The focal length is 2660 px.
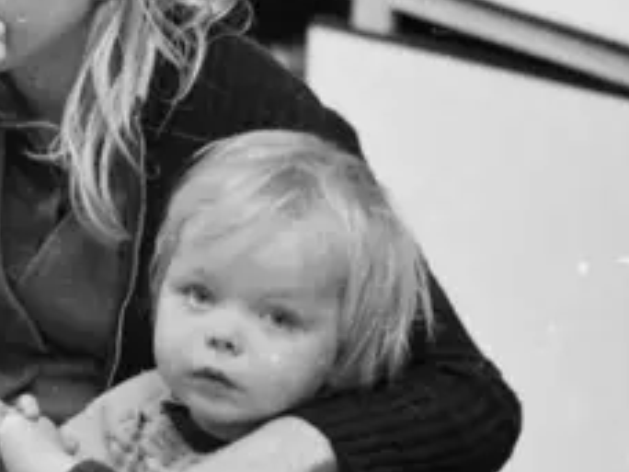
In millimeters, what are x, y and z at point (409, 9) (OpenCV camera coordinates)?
(111, -265, 3122)

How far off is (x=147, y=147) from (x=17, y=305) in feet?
0.49

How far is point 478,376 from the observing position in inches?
72.1

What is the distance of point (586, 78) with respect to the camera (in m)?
3.00

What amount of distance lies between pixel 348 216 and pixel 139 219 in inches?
7.4

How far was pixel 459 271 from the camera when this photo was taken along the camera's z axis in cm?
315

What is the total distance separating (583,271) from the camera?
3033mm

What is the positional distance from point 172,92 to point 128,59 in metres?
0.04

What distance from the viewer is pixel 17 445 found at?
5.65 ft

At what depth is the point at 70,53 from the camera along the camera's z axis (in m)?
1.94

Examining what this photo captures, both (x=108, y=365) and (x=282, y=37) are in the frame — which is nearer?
(x=108, y=365)

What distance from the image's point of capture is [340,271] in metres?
1.77

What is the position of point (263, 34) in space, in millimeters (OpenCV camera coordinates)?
(-65, -257, 3401)

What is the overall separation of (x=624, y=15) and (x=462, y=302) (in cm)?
43

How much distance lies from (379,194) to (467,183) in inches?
50.8

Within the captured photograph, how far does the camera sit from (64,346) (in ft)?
6.36

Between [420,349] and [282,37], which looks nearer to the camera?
[420,349]

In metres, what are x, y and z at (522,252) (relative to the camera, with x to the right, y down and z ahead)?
(0.24, 0.02, 3.08)

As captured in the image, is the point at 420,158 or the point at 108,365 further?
the point at 420,158

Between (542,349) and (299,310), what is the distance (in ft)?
4.47

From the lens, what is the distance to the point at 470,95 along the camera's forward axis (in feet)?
10.0
